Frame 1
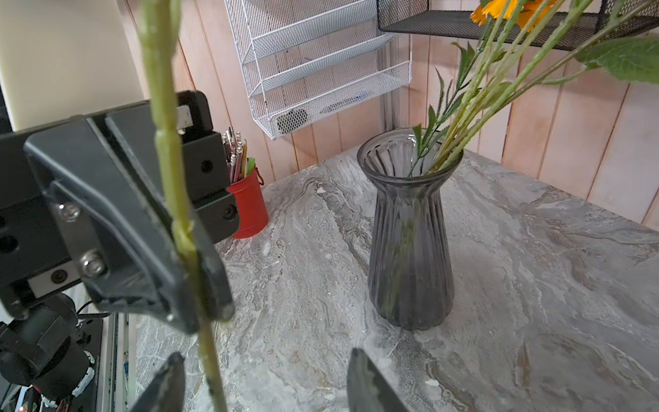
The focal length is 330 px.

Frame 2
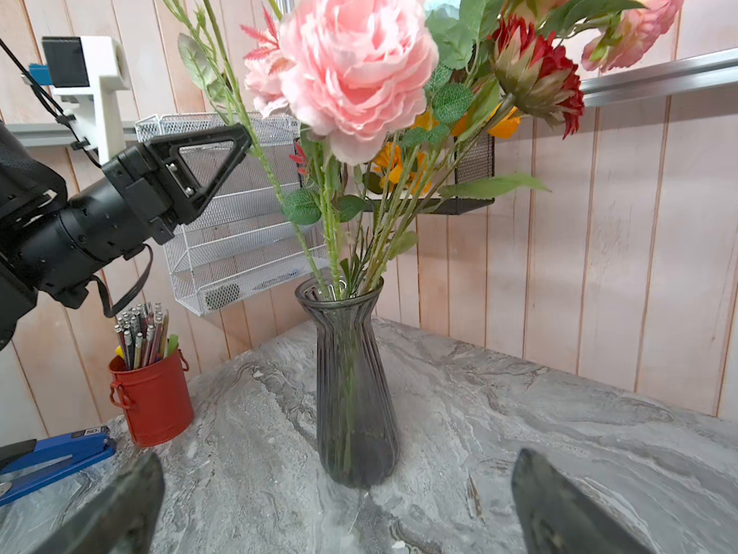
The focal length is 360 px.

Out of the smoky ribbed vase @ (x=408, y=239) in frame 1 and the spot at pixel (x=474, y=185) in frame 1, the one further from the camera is the spot at pixel (x=474, y=185) in frame 1.
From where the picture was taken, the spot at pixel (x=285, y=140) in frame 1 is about 30.6 inches away.
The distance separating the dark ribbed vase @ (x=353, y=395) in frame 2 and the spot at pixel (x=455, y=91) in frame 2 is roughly 11.6 inches.
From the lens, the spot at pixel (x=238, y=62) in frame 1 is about 25.2 inches away.
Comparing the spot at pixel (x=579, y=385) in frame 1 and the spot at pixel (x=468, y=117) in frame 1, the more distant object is the spot at pixel (x=579, y=385) in frame 1.
